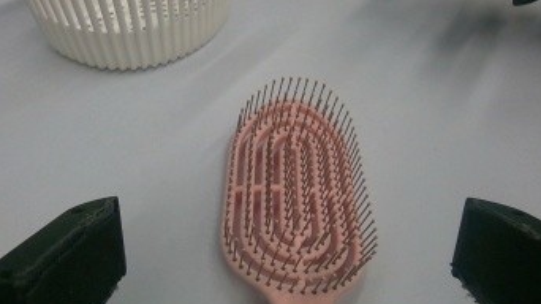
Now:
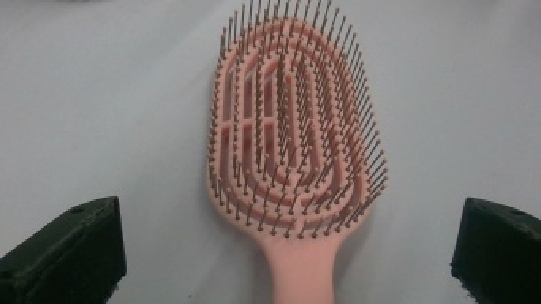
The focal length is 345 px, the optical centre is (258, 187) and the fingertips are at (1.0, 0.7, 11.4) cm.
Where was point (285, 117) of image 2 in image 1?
[291, 187]
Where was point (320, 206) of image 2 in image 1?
[319, 266]
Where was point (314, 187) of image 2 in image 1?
[314, 249]
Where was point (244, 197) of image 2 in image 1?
[254, 254]
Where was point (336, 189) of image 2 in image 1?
[333, 252]
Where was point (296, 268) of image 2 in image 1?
out of view
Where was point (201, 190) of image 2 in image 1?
[215, 246]
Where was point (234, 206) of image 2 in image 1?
[247, 263]
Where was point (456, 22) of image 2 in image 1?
[437, 110]
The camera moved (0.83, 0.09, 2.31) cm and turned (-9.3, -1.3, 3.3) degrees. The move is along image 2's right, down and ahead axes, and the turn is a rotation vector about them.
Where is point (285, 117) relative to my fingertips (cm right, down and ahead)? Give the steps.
In image 1: (291, 187)
Lens distortion: small
With the camera's turn undone = (291, 187) rotated by (9.3, 1.3, -3.3) degrees = (298, 128)
Parallax in x = 298 - 285 = 13 px
Pixels from centre = 298 - 258 = 40 px
Depth = (focal length × move right - pixels from centre × move ahead) / parallax = (345 × 0.83 - 40 × 2.31) / 13 = (286.35 - 92.4) / 13 = 193.95 / 13 = 14.9 cm
Right of the camera = (x - centre x) × depth / focal length = (285 - 258) × 14.9 / 345 = 1.2 cm
Down from the camera = (y - centre y) × depth / focal length = (117 - 187) × 14.9 / 345 = -3.0 cm
Offset = (right, down, depth) - fingertips = (1.2, -3.0, 14.9) - (1.0, 0.7, 11.4) = (0.2, -3.7, 3.5) cm
Would closing now pinch that exact spot? no
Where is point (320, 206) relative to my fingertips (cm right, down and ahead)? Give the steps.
In image 1: (319, 266)
Lens distortion: small
With the camera's turn undone = (319, 266) rotated by (9.3, 1.3, -3.3) degrees = (328, 205)
Parallax in x = 328 - 320 = 8 px, too small to triangulate
Estimated depth ≈ 13.1 cm
Right of the camera = (x - centre x) × depth / focal length = (320 - 258) × 13.1 / 345 = 2.4 cm
Down from the camera = (y - centre y) × depth / focal length = (206 - 187) × 13.1 / 345 = 0.7 cm
Offset = (right, down, depth) - fingertips = (2.4, 0.7, 13.1) - (1.0, 0.7, 11.4) = (1.4, 0.0, 1.7) cm
Would closing now pinch that exact spot? no
